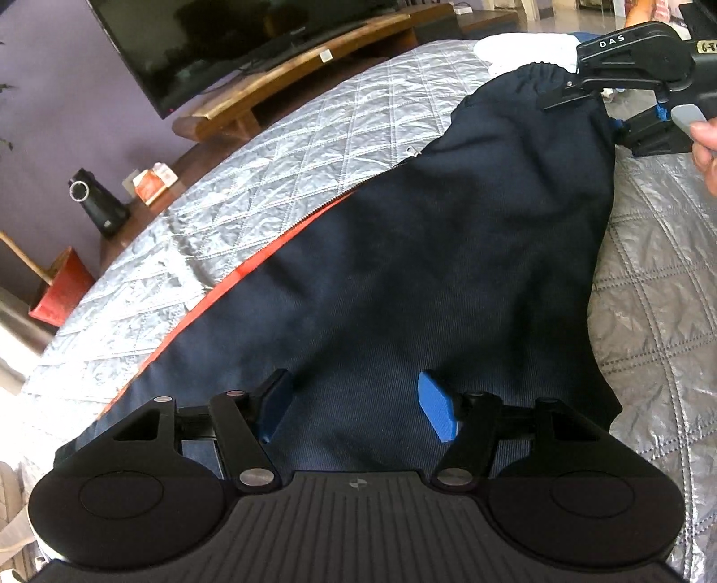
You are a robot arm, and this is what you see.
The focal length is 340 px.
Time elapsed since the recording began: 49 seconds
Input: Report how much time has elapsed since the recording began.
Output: 49 seconds
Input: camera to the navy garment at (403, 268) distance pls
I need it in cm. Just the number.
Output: 19.3
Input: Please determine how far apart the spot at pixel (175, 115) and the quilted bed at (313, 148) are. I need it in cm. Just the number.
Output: 102.3
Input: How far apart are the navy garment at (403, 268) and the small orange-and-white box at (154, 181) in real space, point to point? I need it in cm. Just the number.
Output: 97.0
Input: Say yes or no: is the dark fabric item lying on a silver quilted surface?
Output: Yes, the dark fabric item is lying on a silver quilted surface.
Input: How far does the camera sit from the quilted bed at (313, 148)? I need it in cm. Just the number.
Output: 35.9
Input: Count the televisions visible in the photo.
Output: There is one television.
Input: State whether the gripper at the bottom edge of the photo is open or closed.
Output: The gripper is open.
